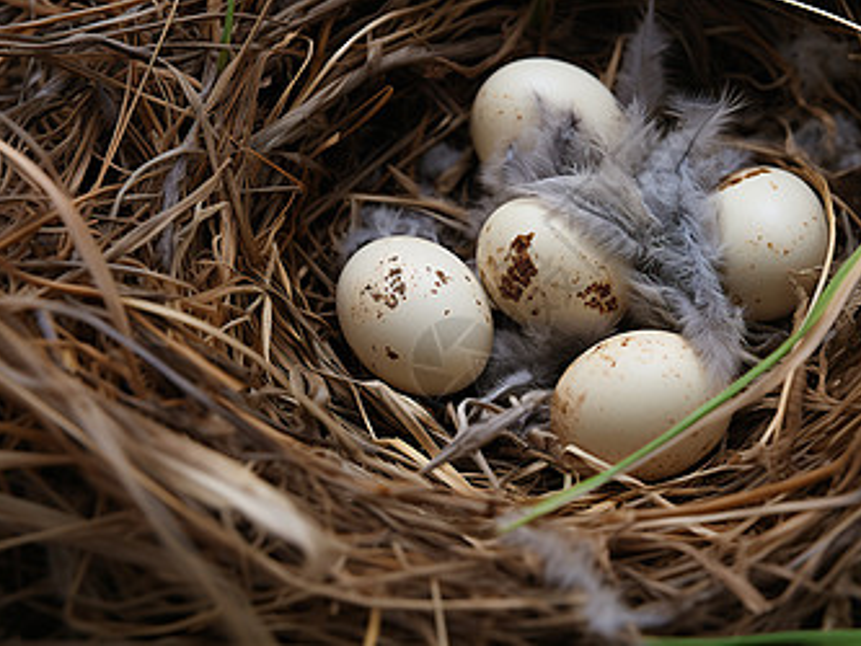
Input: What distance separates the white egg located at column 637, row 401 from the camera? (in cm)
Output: 28.6 cm
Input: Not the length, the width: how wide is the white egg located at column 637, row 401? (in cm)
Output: 2.5 cm
